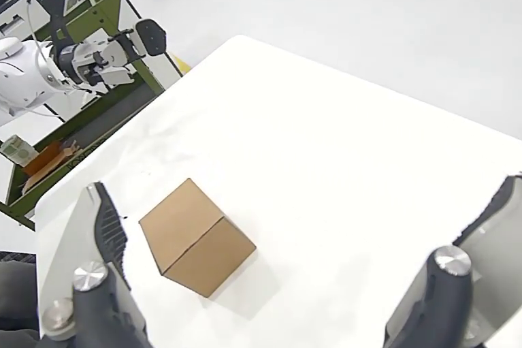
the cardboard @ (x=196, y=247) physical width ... 11 centimeters
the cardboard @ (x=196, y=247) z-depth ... 33 centimeters
